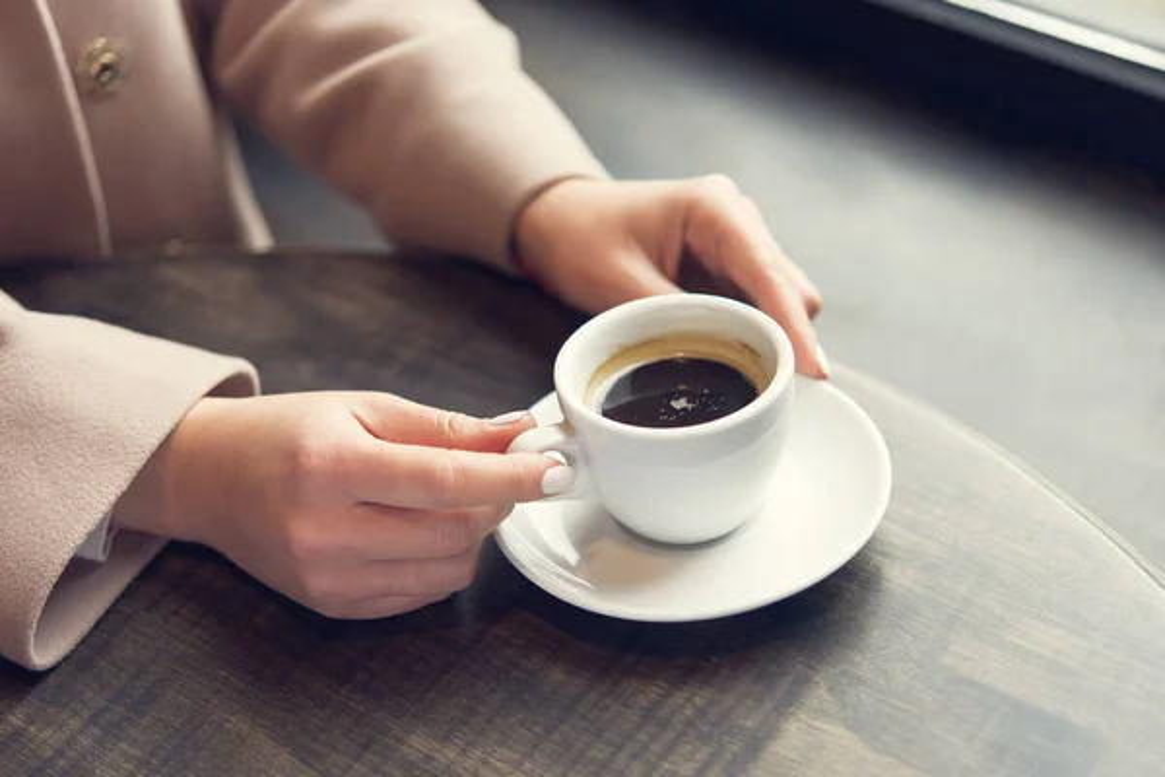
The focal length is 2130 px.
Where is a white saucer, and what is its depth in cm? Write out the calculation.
Position in the image: (731, 564)
Edges: (532, 579), (890, 478)
Span in pixels = sqrt((890 - 532)**2 + (579 - 478)**2) = 372 px
Actual span ~ 13.2 cm
Depth = focal length * actual span / span in pixels = 2130 * 13.2 / 372 = 75.6 cm
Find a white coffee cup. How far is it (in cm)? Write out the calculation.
Position in the image: (674, 457)
Edges: (564, 496), (791, 350)
Span in pixels = sqrt((791 - 564)**2 + (496 - 350)**2) = 270 px
Actual span ~ 9.3 cm
Depth = focal length * actual span / span in pixels = 2130 * 9.3 / 270 = 73.4 cm
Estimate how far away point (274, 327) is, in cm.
89.0
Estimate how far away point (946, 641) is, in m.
0.722
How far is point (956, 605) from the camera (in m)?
0.734
